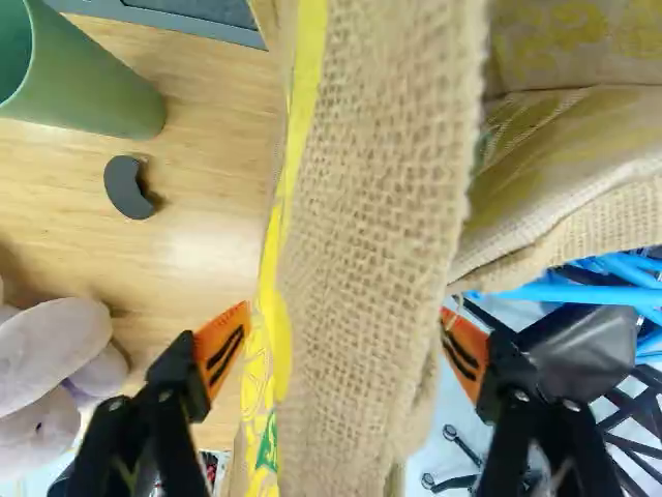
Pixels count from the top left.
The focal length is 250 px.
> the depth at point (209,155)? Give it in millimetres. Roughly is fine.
I'd estimate 306 millimetres.
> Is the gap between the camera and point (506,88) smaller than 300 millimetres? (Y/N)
Y.
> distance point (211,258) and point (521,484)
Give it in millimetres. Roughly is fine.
Around 360 millimetres.
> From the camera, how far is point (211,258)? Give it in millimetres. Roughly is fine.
Its depth is about 338 millimetres.
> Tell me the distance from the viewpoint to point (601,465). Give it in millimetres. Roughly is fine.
The depth is 79 millimetres.
